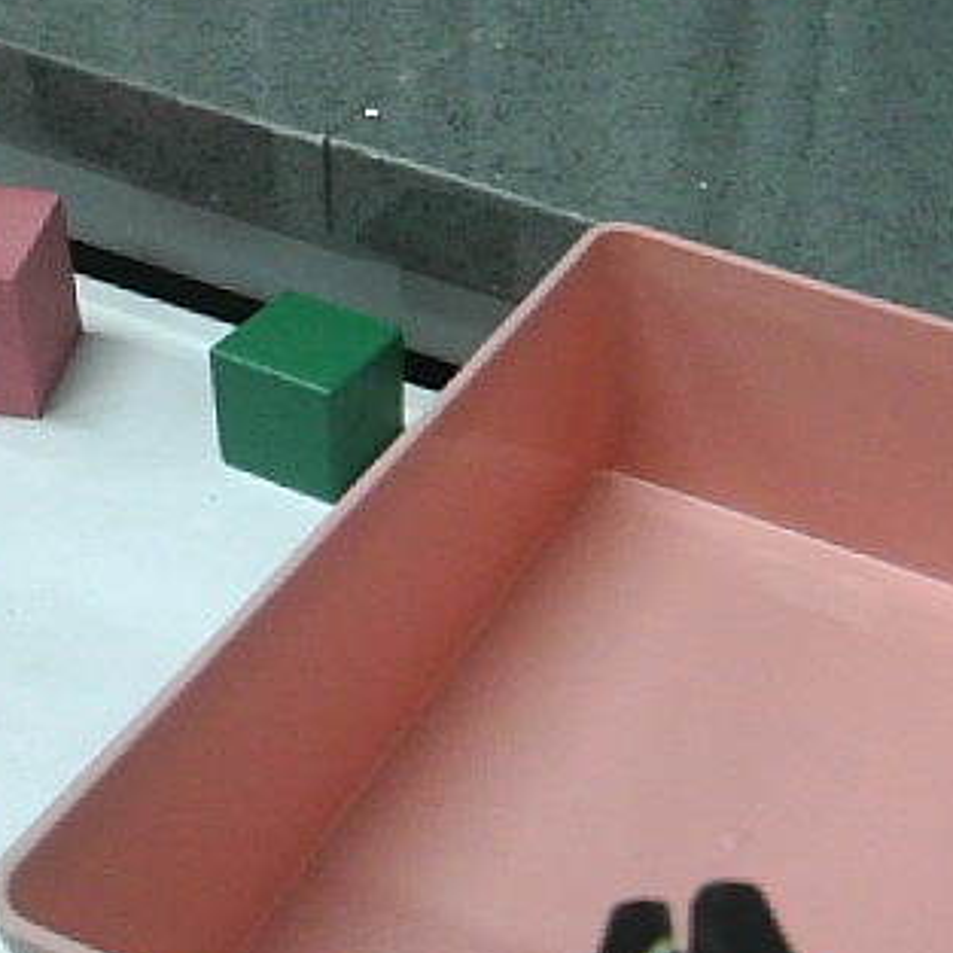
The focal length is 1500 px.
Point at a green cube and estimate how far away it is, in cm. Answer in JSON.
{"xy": [312, 372], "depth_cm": 51.1}
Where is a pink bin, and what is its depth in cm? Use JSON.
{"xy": [854, 604], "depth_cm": 52.8}
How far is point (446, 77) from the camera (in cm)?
58.4
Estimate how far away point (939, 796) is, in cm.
46.7
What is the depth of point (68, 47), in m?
0.56
